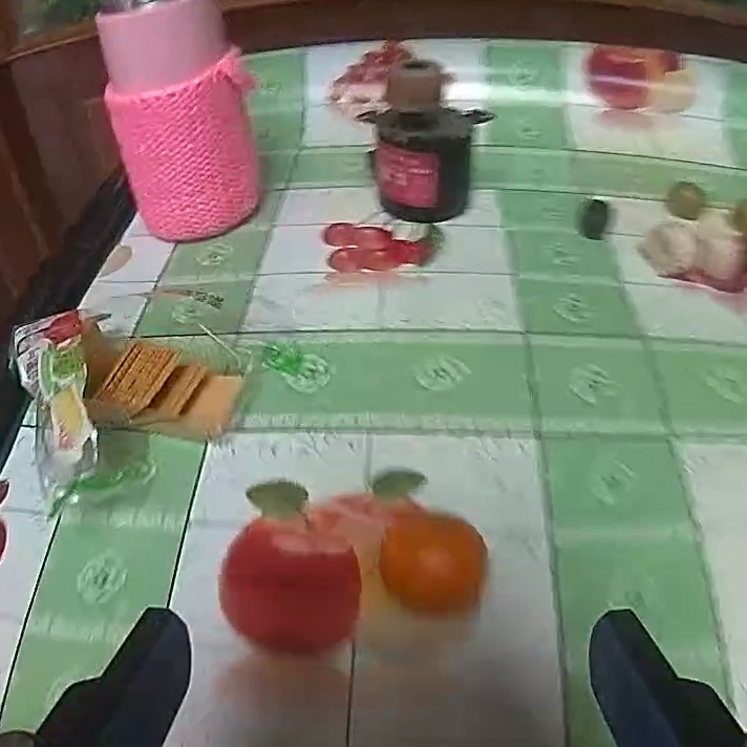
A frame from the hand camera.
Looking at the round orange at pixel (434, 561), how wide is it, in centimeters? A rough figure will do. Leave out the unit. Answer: 4
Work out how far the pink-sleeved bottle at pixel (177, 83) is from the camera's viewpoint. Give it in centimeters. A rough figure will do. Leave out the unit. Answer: 28
